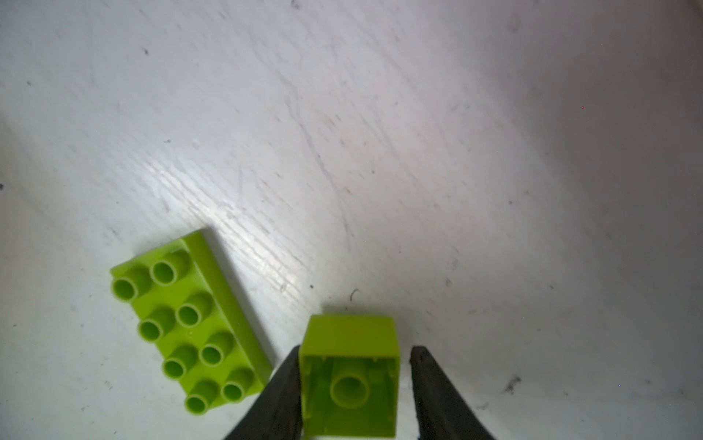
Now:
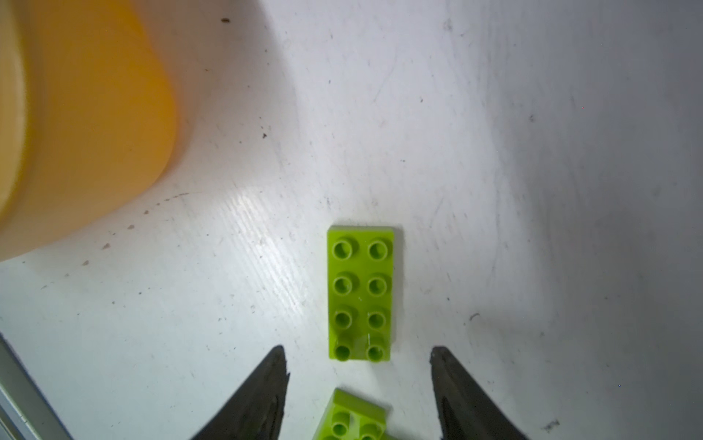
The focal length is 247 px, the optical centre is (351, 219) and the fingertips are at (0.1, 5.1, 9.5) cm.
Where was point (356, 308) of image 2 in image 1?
[186, 347]
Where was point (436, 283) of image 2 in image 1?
[287, 273]
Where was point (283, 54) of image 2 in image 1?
out of view
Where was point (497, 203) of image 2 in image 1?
[309, 141]
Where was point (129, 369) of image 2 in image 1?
out of view
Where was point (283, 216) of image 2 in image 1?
[77, 271]
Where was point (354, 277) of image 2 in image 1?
[166, 312]
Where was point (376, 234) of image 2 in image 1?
[162, 253]
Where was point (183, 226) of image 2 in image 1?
out of view
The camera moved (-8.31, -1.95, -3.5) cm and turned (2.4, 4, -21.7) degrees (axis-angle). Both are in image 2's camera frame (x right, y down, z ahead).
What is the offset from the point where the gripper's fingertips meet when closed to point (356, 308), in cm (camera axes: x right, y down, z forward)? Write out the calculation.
In image 1: (186, 347)
Lens distortion: small
Without the rotation = (186, 347) rotated by (-2.4, -4, 21.7) degrees = (115, 288)
Shift in x = 115 - 356 = -241 px
Pixels from centre = 115 - 351 = -236 px
Depth = (focal length * move right - pixels from centre * move ahead) / shift = (247 * (-8.31) - (-236) * (-3.5)) / (-241) = (-2052.57 - 826) / (-241) = -2878.57 / (-241) = 11.9 cm
Right of the camera ≈ 0.3 cm
Down from the camera ≈ 4.0 cm
Offset = (right, down, depth) - fingertips = (0.3, 4.0, 11.9) - (0.1, 5.1, 9.5) = (0.2, -1.1, 2.4) cm
Would closing now pinch that exact spot? no
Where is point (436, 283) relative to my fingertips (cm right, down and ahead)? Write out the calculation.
In image 1: (287, 273)
Lens distortion: small
Without the rotation = (287, 273) rotated by (-2.4, -4, 21.7) degrees = (250, 253)
Shift in x = 250 - 436 = -186 px
Pixels from centre = 250 - 351 = -101 px
Depth = (focal length * move right - pixels from centre * move ahead) / shift = (247 * (-8.31) - (-101) * (-3.5)) / (-186) = (-2052.57 - 353.5) / (-186) = -2406.07 / (-186) = 12.9 cm
Right of the camera ≈ 4.5 cm
Down from the camera ≈ 3.1 cm
Offset = (right, down, depth) - fingertips = (4.5, 3.1, 12.9) - (0.1, 5.1, 9.5) = (4.4, -2.0, 3.4) cm
Would closing now pinch that exact spot? no
